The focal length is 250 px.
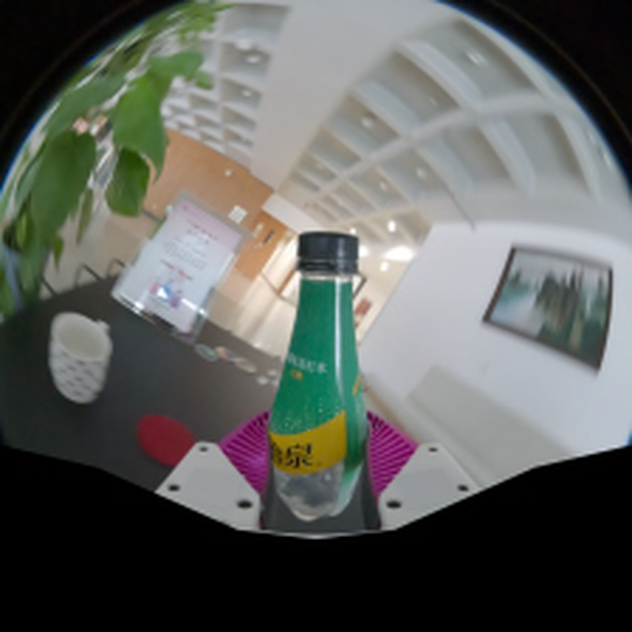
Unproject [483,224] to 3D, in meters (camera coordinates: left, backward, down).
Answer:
(-2.421, -2.770, -1.315)

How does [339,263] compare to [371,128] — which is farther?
[371,128]

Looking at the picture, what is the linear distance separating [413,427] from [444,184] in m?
2.976

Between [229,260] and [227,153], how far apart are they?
274.06 inches

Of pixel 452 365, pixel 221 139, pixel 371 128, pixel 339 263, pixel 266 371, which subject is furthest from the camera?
pixel 221 139

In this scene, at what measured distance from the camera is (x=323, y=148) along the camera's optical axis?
12.809 feet

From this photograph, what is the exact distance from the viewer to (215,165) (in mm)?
5584

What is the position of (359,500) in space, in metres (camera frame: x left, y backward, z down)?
(-0.081, -0.357, 0.347)

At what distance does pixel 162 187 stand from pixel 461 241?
23.401ft

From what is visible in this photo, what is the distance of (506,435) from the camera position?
4.342 ft

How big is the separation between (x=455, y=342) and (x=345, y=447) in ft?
9.000

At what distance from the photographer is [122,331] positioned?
382 millimetres

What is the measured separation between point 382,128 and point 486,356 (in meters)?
3.218

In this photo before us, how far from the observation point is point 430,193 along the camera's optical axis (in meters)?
3.367

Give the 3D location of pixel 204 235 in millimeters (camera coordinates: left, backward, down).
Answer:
(289, -568, -206)

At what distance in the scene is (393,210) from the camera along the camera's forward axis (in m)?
4.249

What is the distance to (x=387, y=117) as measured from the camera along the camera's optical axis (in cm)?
214.3

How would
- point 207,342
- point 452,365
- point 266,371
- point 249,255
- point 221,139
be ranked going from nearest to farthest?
point 207,342 < point 266,371 < point 452,365 < point 221,139 < point 249,255

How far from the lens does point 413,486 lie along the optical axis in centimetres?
6.9

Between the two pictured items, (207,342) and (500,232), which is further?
(500,232)

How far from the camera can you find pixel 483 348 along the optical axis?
2.023 meters

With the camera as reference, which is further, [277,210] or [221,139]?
[277,210]

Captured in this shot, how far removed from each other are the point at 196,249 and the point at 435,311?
2.965m
